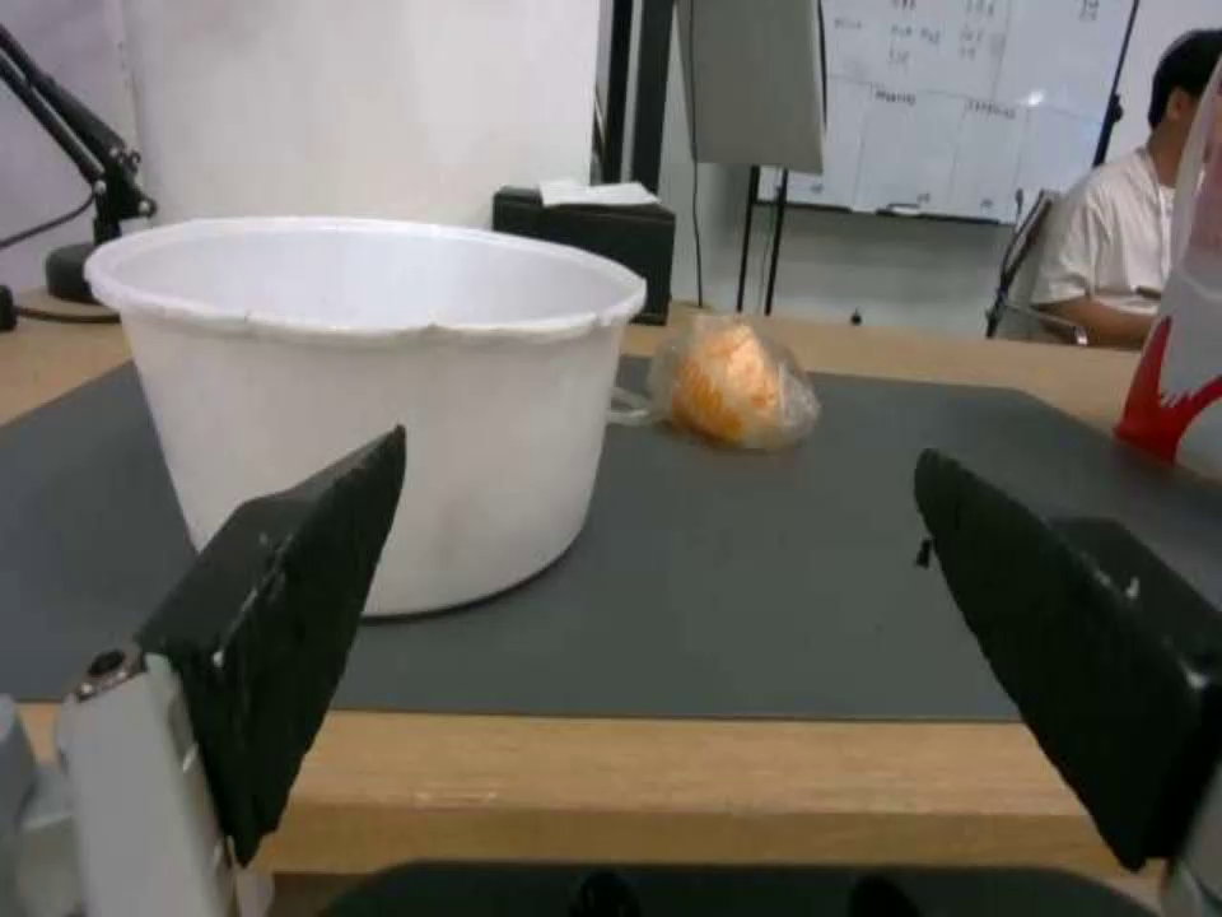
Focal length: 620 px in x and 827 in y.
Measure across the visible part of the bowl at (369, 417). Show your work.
Physical size ≈ 17.8 cm
Edge pixels: (143, 395), (602, 440)
Apparent size = √((602 - 143)² + (440 - 395)²) = 461 px
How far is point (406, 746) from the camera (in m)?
0.204
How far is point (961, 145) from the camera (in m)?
2.772
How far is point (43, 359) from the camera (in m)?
0.427
